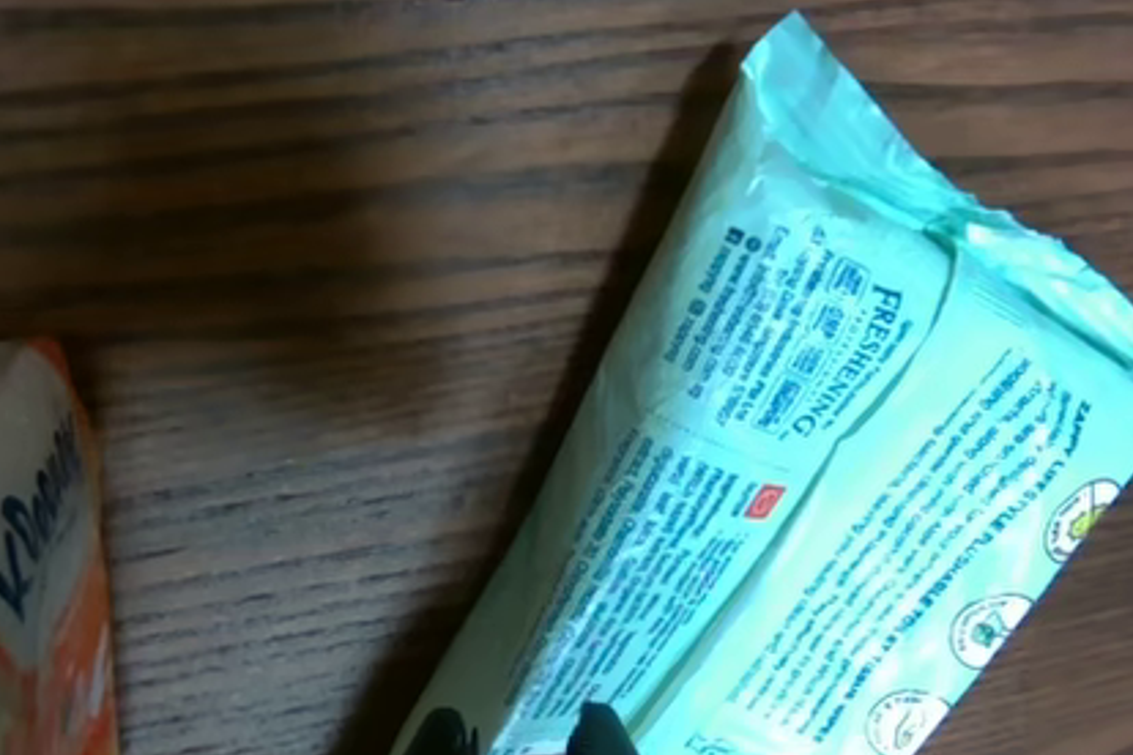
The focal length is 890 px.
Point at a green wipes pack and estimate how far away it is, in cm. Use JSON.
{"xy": [847, 463], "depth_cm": 11.1}
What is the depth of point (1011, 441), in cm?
11.2
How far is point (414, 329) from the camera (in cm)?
11.6
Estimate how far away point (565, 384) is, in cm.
12.4
